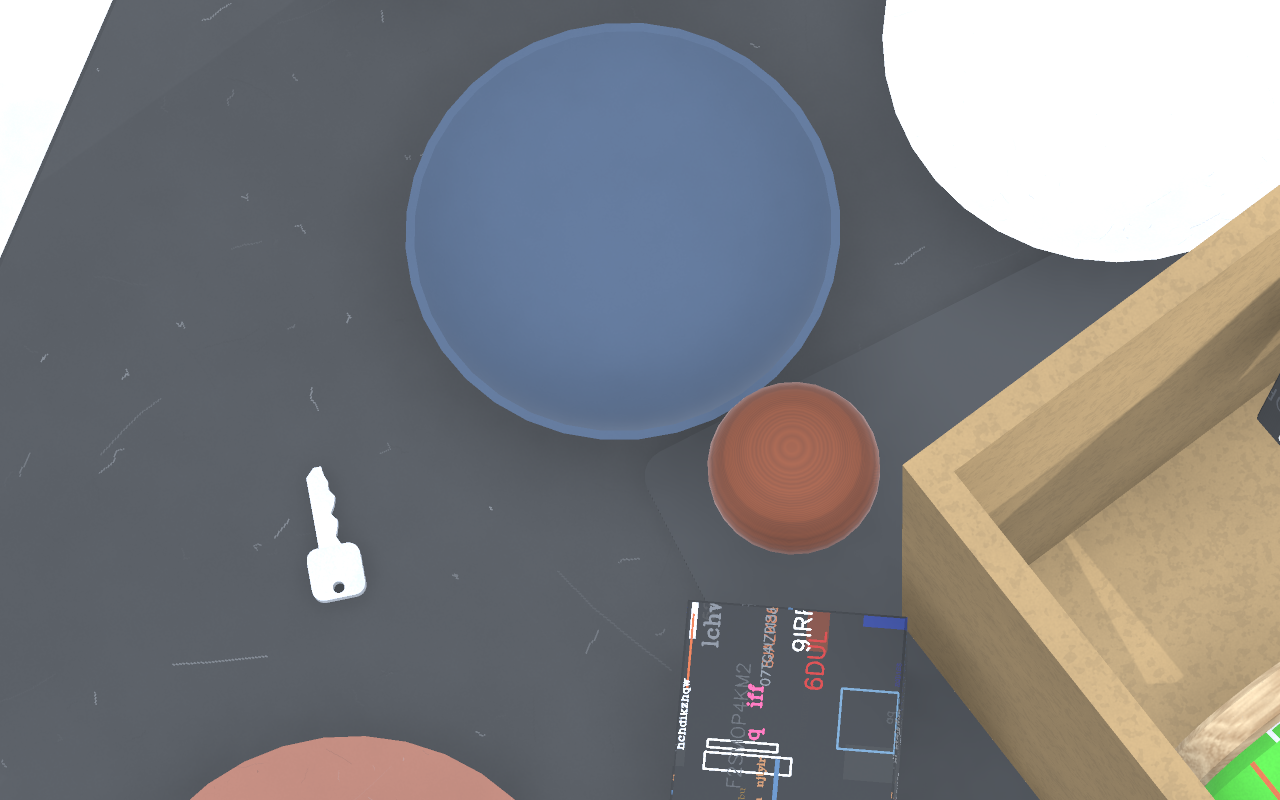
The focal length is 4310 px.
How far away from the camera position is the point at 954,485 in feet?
3.979

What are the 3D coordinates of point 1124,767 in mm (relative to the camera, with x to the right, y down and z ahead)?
(137, 104, 1216)

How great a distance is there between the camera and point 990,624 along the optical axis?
4.141 feet

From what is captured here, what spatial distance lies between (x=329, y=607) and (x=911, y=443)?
203mm

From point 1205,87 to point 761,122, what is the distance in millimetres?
152

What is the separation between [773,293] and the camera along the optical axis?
1.450 m

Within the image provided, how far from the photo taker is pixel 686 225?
1.465m

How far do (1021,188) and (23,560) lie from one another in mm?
359

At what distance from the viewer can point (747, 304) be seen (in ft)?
4.769

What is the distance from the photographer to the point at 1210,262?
1.225m

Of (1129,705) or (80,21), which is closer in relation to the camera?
(1129,705)

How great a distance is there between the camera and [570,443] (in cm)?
145.2

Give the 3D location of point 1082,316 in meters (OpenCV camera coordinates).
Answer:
(0.149, -0.028, 1.451)

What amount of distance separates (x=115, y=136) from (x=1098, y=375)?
41.2cm

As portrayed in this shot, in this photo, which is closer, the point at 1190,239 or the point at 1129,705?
the point at 1129,705

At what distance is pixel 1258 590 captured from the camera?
4.661 ft

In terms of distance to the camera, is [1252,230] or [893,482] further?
[893,482]
